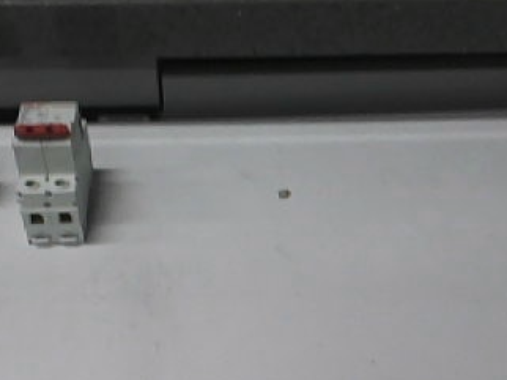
* **the white breaker at (x=49, y=133) length:** 8 centimeters
